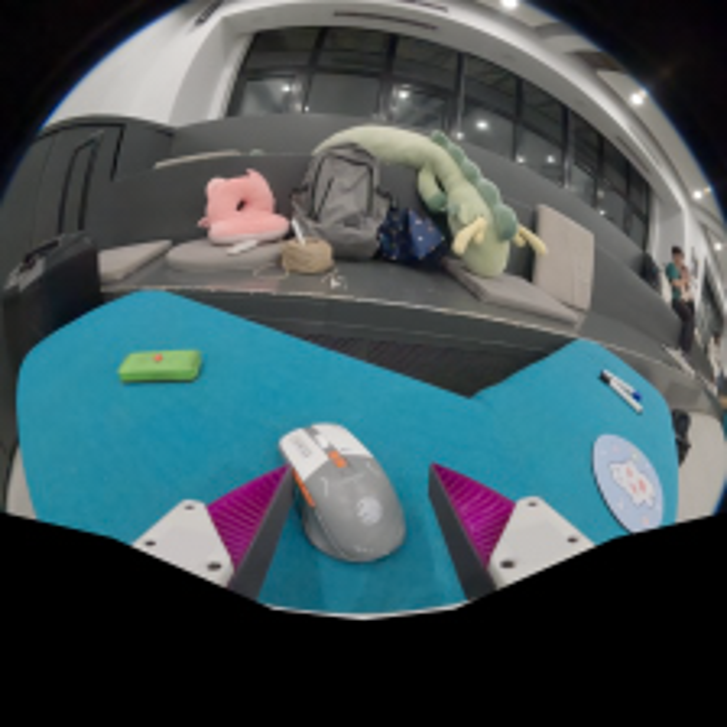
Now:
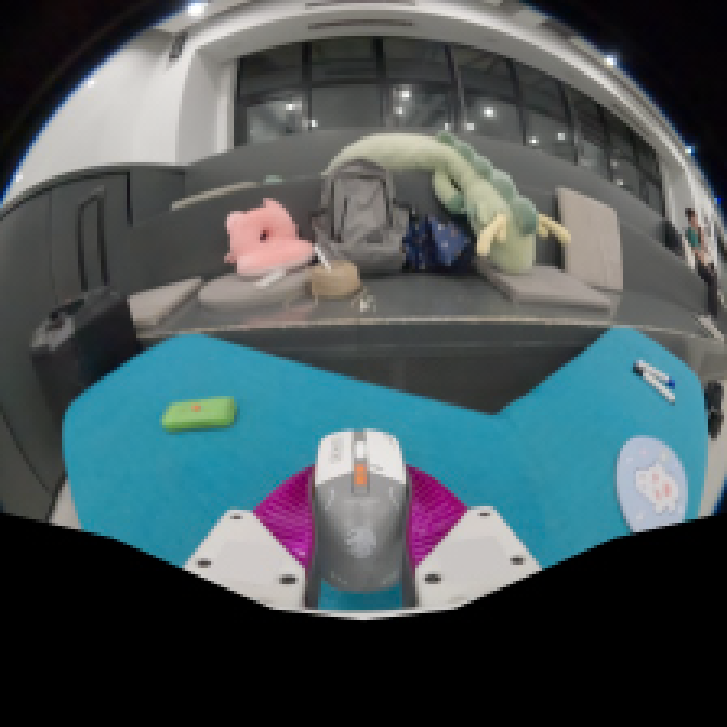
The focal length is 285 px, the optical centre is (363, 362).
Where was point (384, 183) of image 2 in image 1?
[371, 170]
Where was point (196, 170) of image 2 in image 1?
[184, 133]
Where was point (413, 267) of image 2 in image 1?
[385, 256]
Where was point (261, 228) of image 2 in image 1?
[239, 197]
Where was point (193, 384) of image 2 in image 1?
[154, 337]
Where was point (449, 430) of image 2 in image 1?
[428, 404]
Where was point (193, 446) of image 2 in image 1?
[150, 399]
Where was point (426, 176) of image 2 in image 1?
[413, 172]
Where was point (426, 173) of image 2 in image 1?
[413, 169]
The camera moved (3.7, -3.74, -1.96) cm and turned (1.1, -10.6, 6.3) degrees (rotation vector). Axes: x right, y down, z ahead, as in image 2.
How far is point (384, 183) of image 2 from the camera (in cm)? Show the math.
Match in image 1: (371, 170)
Lens distortion: too large to triangulate
Depth by eye ≈ 86.1 cm
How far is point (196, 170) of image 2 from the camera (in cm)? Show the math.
Match in image 1: (184, 133)
Lens distortion: too large to triangulate
Depth by eye ≈ 129.0 cm
